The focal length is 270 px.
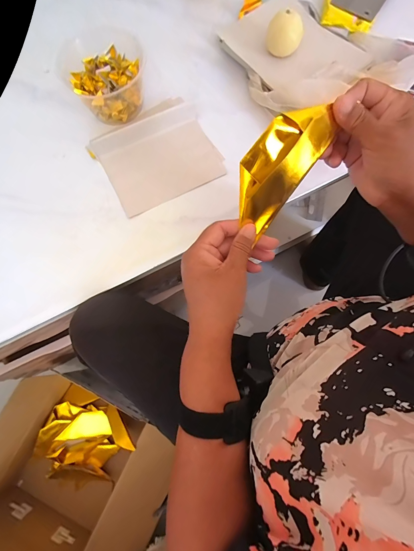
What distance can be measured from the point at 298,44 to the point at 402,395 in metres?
0.560

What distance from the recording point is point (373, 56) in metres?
0.455

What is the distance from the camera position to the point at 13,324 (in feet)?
1.335

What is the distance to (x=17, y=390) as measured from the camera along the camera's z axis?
650mm

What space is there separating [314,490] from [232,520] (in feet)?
0.295

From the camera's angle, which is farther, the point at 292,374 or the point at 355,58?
the point at 355,58

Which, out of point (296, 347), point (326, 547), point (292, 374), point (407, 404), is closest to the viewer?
point (326, 547)

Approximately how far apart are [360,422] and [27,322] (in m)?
0.445

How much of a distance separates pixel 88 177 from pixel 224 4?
467 millimetres

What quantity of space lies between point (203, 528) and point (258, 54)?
2.182 ft

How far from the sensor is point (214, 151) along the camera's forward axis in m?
0.463

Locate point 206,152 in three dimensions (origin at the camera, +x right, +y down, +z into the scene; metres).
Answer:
(0.000, -0.213, 0.460)

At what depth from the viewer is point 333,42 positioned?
18.80 inches

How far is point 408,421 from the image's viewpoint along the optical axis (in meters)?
0.180

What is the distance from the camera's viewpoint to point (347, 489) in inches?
6.54

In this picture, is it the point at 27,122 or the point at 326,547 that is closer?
the point at 326,547

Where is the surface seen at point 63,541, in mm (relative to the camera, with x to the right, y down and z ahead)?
(-338, 629, 626)

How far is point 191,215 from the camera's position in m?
0.436

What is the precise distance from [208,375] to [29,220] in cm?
40.4

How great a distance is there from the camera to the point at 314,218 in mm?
763

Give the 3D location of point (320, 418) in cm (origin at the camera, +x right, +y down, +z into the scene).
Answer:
(8.8, 11.1, 20.7)

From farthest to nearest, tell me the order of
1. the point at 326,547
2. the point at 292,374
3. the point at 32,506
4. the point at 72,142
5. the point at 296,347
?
the point at 32,506
the point at 72,142
the point at 296,347
the point at 292,374
the point at 326,547

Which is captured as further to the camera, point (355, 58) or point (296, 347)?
point (355, 58)
